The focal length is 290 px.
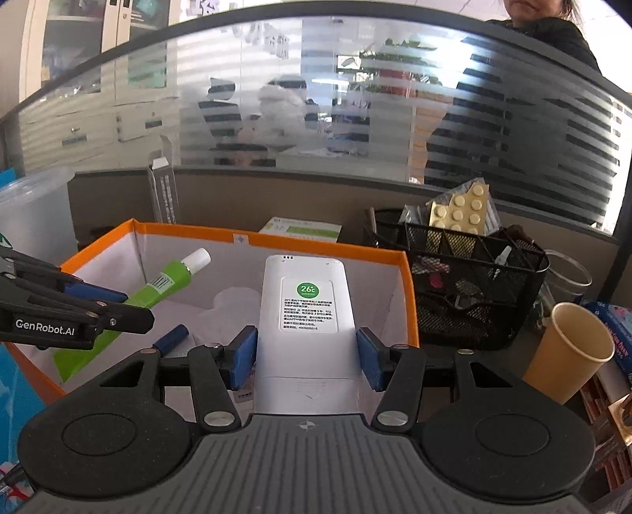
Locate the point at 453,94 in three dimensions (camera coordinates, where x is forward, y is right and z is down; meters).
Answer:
(0.257, 0.164, -0.186)

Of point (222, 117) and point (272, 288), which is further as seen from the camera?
point (222, 117)

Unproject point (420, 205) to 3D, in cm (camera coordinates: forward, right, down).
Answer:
(32.2, 13.5, -6.7)

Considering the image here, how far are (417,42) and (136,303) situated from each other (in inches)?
14.50

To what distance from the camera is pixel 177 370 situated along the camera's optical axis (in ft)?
0.270

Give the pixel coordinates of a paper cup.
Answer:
[569,352]

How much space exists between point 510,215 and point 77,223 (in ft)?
2.514

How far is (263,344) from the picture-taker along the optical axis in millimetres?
129

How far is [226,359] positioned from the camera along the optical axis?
9.6 centimetres

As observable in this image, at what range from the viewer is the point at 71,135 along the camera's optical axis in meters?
0.408

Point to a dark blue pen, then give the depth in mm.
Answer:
(172, 339), 260 mm

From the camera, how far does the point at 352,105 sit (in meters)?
0.297

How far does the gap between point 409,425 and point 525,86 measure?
1.215 feet

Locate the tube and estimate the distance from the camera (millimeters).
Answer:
(158, 287), 202 millimeters

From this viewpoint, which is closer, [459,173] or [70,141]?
[459,173]

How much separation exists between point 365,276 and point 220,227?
0.245m

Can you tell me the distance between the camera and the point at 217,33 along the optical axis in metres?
0.279

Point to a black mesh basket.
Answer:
[474, 285]

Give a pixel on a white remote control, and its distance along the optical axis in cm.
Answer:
(306, 312), 14.3 cm

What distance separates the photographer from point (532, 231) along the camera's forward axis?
0.290 m

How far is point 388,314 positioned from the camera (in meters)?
0.255

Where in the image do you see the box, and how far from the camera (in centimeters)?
[332, 247], 24.1 centimeters
